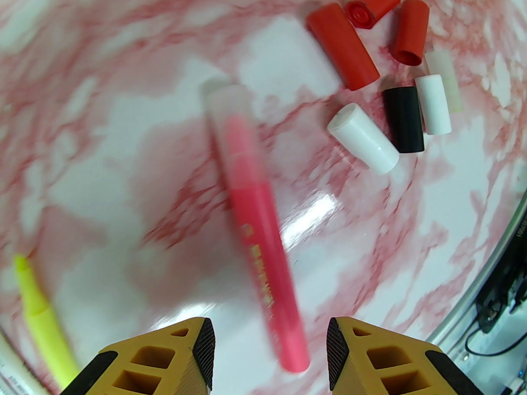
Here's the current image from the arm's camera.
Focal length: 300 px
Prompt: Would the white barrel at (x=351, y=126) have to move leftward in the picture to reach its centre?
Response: yes

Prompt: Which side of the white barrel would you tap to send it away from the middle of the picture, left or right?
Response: left

